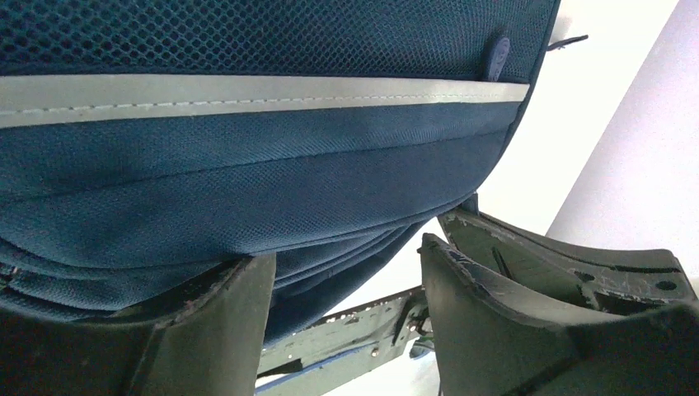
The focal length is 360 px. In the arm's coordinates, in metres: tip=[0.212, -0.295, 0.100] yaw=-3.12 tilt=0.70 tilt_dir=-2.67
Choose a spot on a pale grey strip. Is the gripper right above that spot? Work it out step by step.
Pale grey strip: at (42, 99)
Going straight down, the gripper lands at: (347, 241)
Error right in the image ≈ -0.074 m
Error up in the image ≈ 0.076 m
Image right, in the arm's axes = (cos(yaw), sin(yaw)) = (cos(-3.12), sin(-3.12)) = (-1.000, -0.022)
Image up, in the arm's axes = (-sin(yaw), cos(yaw)) = (0.022, -1.000)
Move = error right · image right + error up · image up = -0.074 · (-1.000, -0.022) + 0.076 · (0.022, -1.000) = (0.076, -0.074) m
New position = tip + move = (0.212, -0.295) + (0.076, -0.074) = (0.288, -0.369) m
Length of the move = √(0.076² + (-0.074)²) = 0.106 m
Lined up (within 0.02 m)? 0.106 ≥ 0.02, so no
